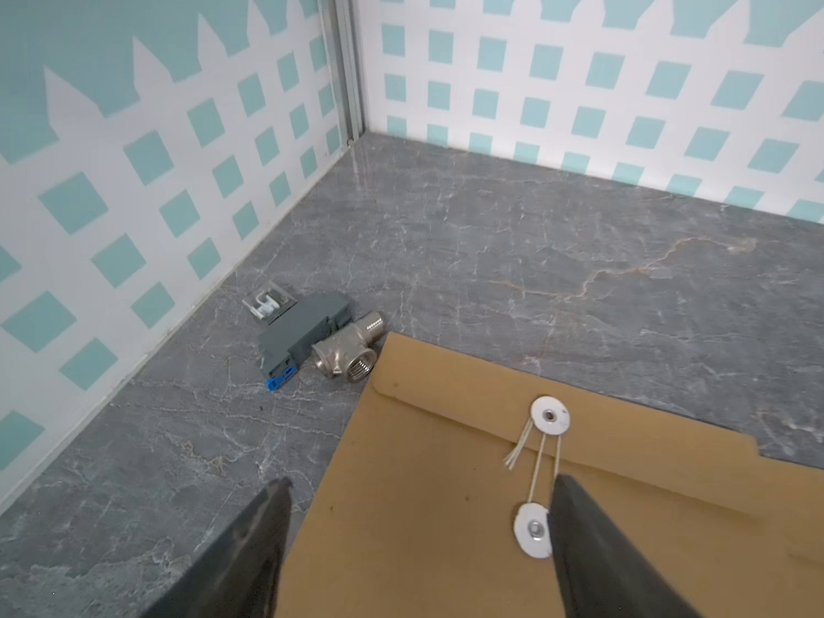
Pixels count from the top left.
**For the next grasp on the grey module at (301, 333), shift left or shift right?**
For the grey module at (301, 333), it's left.

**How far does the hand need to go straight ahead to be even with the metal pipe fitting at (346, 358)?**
Close to 13.5 cm.

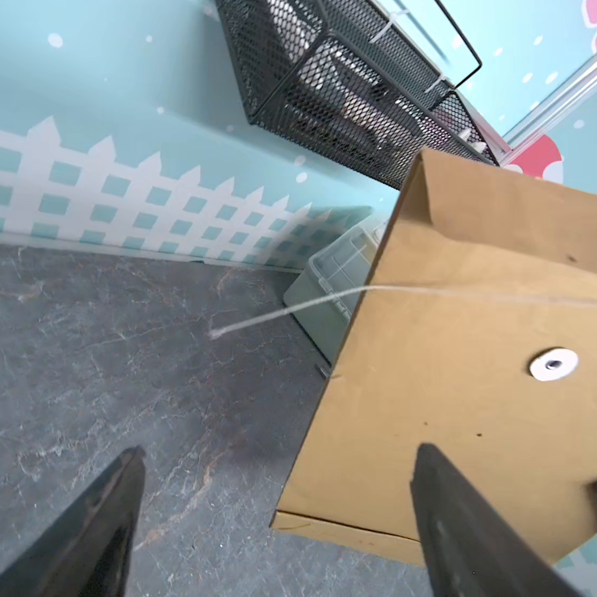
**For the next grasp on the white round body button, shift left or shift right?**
For the white round body button, it's right.

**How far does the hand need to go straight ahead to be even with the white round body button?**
Close to 9.0 cm.

